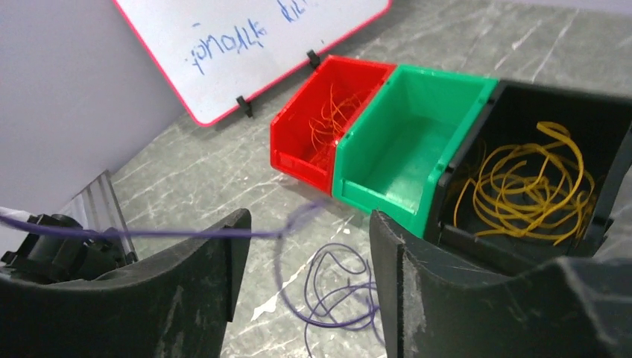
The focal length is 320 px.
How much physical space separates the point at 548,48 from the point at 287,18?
0.40 meters

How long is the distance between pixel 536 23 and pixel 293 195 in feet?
1.41

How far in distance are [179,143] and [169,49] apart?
0.18 metres

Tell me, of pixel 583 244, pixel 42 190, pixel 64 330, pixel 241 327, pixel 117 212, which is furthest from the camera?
pixel 42 190

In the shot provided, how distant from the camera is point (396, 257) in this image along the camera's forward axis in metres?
0.09

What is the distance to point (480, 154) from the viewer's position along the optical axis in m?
0.33

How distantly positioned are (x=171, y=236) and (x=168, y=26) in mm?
367

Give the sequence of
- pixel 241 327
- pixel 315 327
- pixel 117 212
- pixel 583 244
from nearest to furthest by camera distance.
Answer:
pixel 583 244, pixel 315 327, pixel 241 327, pixel 117 212

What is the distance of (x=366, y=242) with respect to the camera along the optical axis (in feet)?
1.23

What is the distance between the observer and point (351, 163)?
1.248 feet

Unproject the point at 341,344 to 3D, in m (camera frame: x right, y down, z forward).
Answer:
(0.020, 0.168, 0.323)

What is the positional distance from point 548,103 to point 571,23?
0.739ft

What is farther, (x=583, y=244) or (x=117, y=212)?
(x=117, y=212)

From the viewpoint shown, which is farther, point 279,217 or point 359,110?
point 279,217

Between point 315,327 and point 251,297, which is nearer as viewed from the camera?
point 315,327

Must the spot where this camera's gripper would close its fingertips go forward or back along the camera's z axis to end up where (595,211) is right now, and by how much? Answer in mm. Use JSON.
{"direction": "forward", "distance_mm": 82}

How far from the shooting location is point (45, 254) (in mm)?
394

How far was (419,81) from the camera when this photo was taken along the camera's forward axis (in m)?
0.39

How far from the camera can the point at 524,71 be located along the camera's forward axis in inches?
16.71

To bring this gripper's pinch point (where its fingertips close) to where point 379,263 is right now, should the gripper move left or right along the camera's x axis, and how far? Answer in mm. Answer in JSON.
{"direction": "right", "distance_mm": 26}

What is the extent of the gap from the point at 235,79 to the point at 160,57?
0.14 m

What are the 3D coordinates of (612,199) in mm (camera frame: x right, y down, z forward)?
(211, 16, 232)

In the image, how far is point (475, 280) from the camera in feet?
0.21

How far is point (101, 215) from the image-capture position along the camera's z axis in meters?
0.62

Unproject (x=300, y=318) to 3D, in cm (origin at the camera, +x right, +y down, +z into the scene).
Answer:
(-2.3, 15.5, 35.4)

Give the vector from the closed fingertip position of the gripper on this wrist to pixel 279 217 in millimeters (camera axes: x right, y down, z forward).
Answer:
(-53, 36, 297)

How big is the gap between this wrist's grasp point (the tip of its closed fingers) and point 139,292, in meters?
0.10
